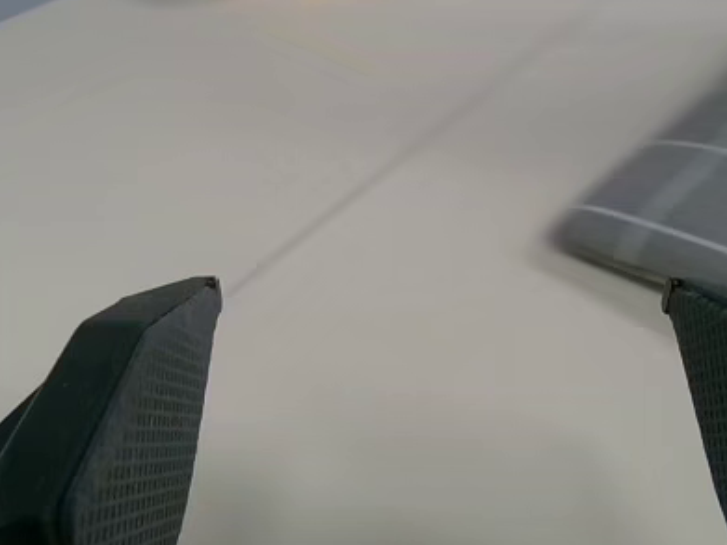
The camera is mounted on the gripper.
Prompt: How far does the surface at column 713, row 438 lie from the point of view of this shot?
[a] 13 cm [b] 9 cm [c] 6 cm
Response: [b] 9 cm

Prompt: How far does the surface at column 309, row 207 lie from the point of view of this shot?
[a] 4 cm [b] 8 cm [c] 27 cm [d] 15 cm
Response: [c] 27 cm

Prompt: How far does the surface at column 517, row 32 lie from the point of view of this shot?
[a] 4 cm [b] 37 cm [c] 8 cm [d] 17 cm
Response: [b] 37 cm

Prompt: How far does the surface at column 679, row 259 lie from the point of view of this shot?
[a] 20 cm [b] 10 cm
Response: [a] 20 cm

